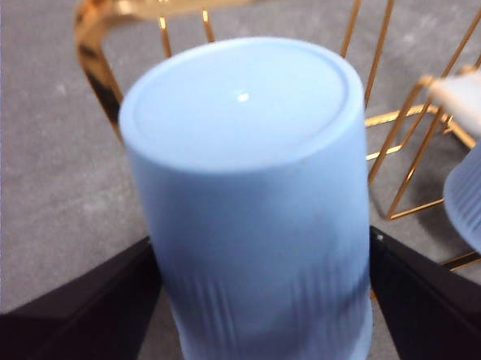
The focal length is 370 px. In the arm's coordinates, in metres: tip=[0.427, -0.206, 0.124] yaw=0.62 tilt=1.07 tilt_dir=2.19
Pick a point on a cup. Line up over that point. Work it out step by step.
Cup: at (248, 190)
Going straight down, the gripper lands at: (265, 240)
Offset right in the image ≈ -0.003 m
Offset up in the image ≈ -0.023 m (measured in the arm's xy plane; from this camera angle, the point appears above the landing spot)
Image right, in the arm's axes = (cos(yaw), sin(yaw)) = (cos(0.62), sin(0.62)) = (0.814, 0.581)
Image up, in the arm's axes = (-sin(yaw), cos(yaw)) = (-0.581, 0.814)
Move = offset right * image right + offset up * image up = -0.003 * (0.814, 0.581) + (-0.023) * (-0.581, 0.814) = (0.011, -0.020) m
New position = tip + move = (0.427, -0.206) + (0.011, -0.020) = (0.438, -0.226) m
Distance to move = sqrt(0.011^2 + (-0.020)^2) = 0.023 m
Lined up before moving (within 0.02 m)? 0.023 >= 0.02, so no
